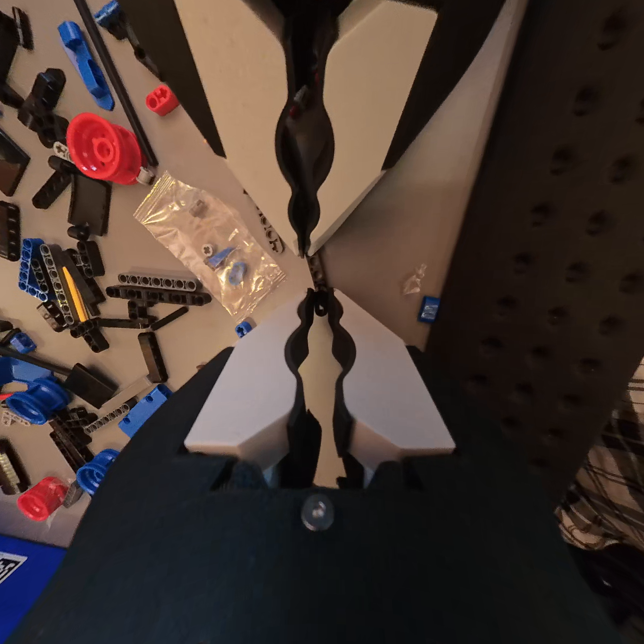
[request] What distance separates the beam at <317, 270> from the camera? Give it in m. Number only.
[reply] 0.164
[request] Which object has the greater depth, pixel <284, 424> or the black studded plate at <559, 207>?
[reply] black studded plate at <559, 207>
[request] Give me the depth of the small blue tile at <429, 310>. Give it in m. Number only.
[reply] 0.156
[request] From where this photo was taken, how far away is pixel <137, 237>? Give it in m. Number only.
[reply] 0.177
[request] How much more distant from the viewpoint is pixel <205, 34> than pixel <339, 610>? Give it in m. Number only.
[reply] 0.030
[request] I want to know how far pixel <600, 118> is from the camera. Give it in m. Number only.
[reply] 0.111
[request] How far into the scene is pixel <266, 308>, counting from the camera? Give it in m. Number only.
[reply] 0.178
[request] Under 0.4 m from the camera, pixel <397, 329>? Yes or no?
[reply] Yes
